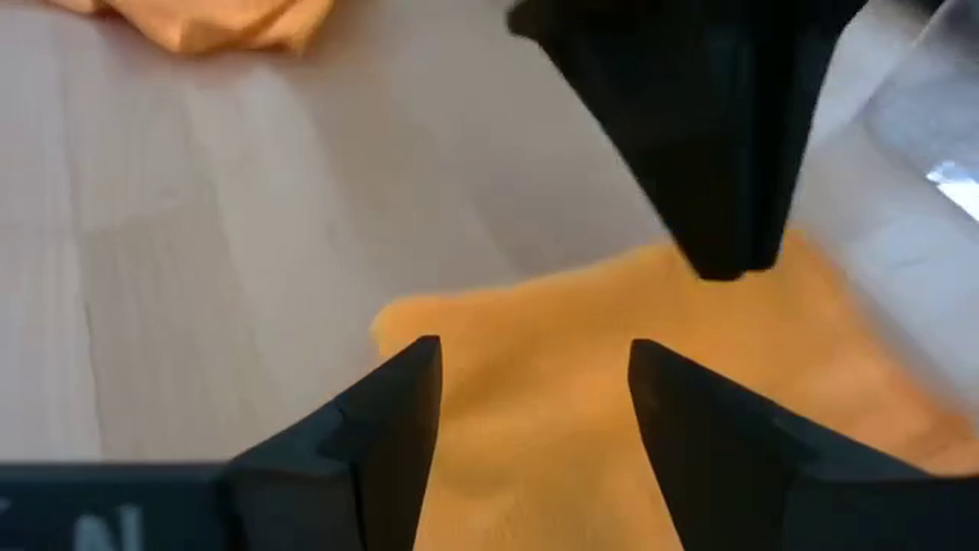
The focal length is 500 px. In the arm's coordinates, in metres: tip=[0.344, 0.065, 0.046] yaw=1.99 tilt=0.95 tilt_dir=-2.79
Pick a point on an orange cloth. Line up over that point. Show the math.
Orange cloth: pixel (542, 482)
Spot straight below the gripper: (506, 437)
Error right in the image ≈ 0.011 m
Error up in the image ≈ -0.012 m
Image right, in the arm's axes = (cos(yaw), sin(yaw)) = (cos(1.99), sin(1.99)) = (-0.407, 0.913)
Image up, in the arm's axes = (-sin(yaw), cos(yaw)) = (-0.913, -0.407)
Move = error right · image right + error up · image up = 0.011 · (-0.407, 0.913) + (-0.012) · (-0.913, -0.407) = (0.006, 0.015) m
Goal = tip + move = (0.344, 0.065) + (0.006, 0.015) = (0.350, 0.080) m
Distance to move = √(0.006² + 0.015²) = 0.016 m
Lined up before the move (within 0.02 m)? 0.016 < 0.02, so yes
